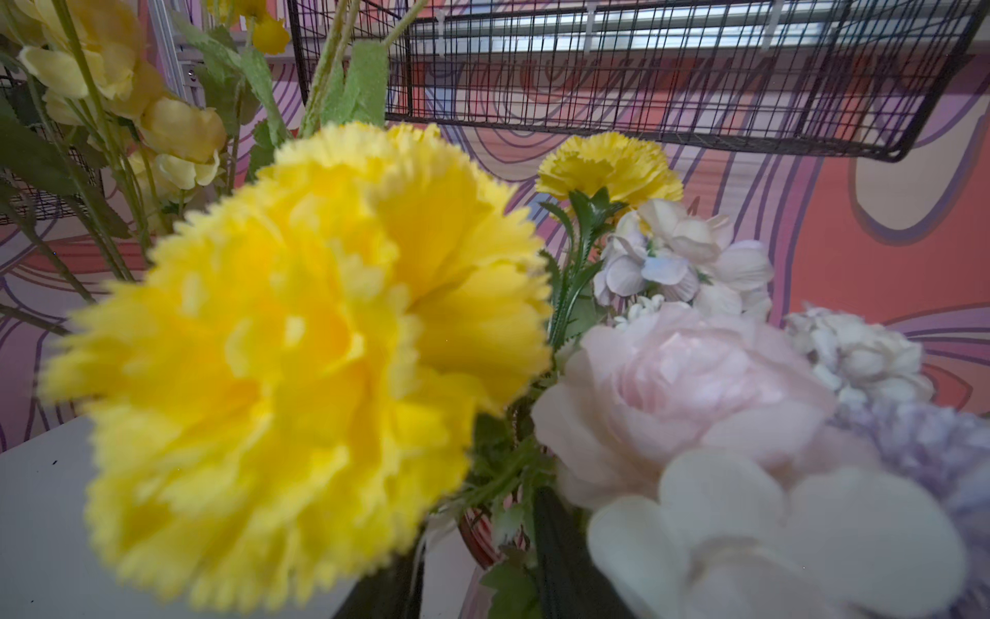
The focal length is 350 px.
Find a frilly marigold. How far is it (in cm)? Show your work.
Pixel: (616, 162)
Endpoints: (542, 162), (674, 173)
Span in pixels = √((674 - 542)² + (173 - 162)²) = 132 px
Actual span ≈ 6.7 cm
Depth = focal length · actual span / span in pixels = 350 · 6.7 / 132 = 17.8 cm
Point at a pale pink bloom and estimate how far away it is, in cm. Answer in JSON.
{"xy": [682, 381], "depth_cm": 7.3}
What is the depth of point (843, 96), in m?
0.282
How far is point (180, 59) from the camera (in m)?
0.533
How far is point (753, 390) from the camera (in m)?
0.068
